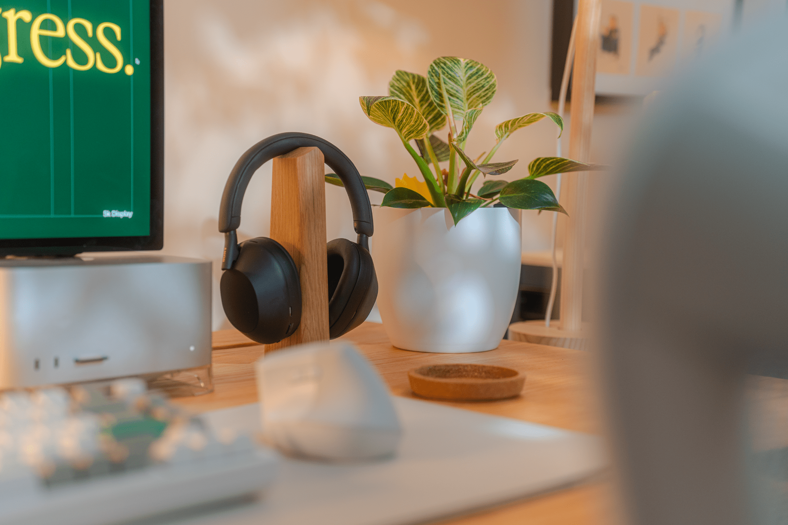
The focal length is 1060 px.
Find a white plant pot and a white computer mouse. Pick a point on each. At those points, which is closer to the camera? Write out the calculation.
White plant pot: pixel (446, 277), depth ≈ 106.0 cm
White computer mouse: pixel (326, 403), depth ≈ 66.4 cm
Depths: 66.4 < 106.0
Closer: white computer mouse
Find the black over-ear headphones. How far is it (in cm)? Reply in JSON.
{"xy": [274, 267], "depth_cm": 94.6}
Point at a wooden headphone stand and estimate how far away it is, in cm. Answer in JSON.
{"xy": [303, 236], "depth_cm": 98.8}
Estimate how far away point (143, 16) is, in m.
0.940
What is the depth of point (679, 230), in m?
0.463
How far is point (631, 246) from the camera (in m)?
0.468
